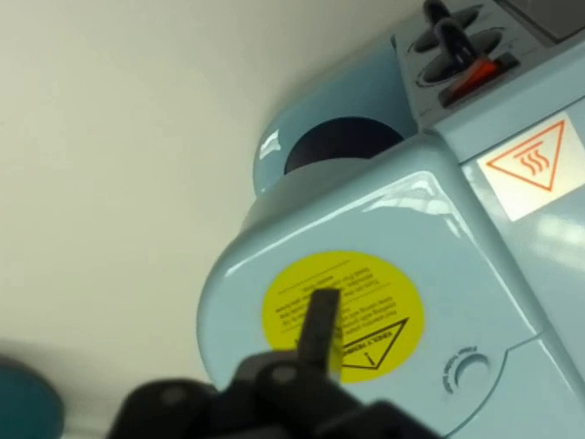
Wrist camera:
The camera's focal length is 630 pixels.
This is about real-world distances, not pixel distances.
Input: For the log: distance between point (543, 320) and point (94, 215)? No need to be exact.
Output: 34 cm
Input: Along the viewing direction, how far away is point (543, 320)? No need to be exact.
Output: 25 cm
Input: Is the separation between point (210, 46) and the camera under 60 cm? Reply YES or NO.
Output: YES
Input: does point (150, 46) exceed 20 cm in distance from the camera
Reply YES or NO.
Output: YES
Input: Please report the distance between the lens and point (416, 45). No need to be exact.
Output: 32 cm
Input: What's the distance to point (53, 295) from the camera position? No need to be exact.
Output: 52 cm
